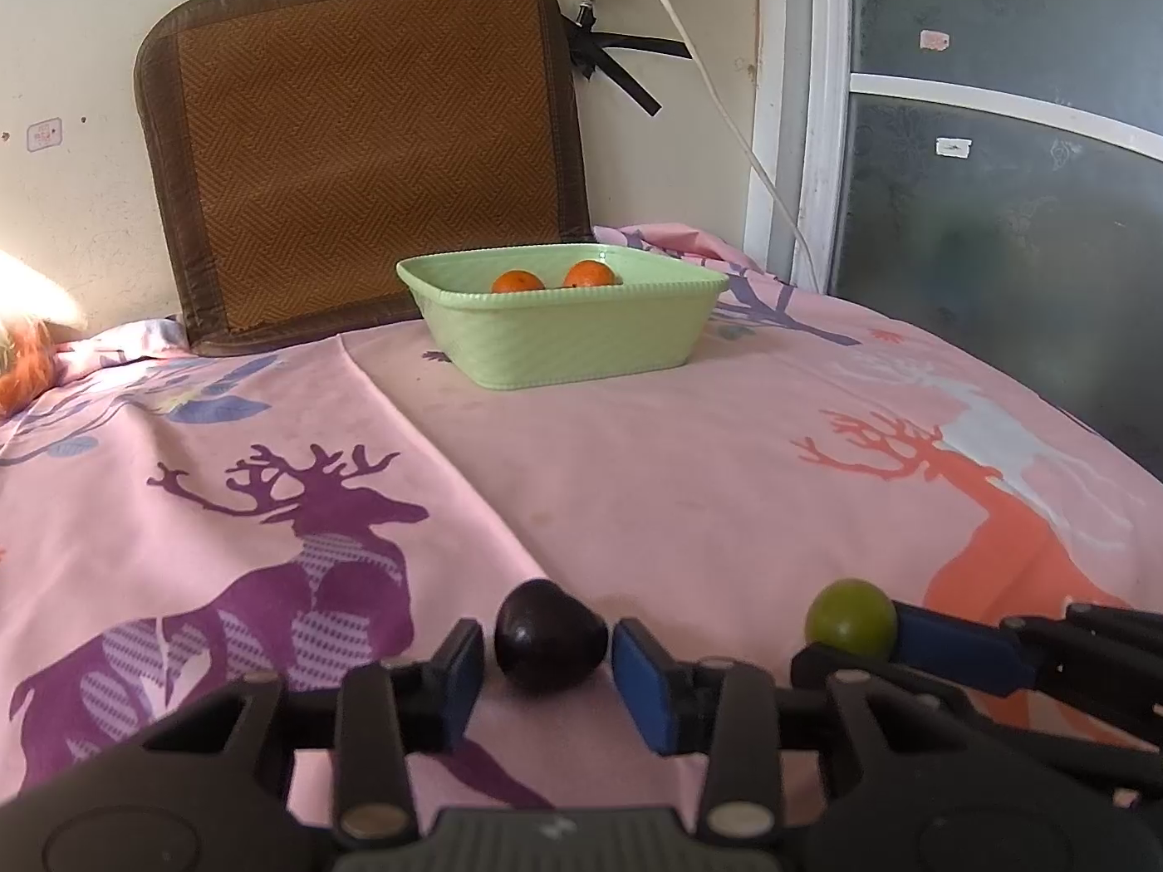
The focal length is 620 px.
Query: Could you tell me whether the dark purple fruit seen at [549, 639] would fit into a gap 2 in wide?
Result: Yes
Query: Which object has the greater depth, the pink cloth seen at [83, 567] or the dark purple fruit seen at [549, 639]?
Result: The pink cloth
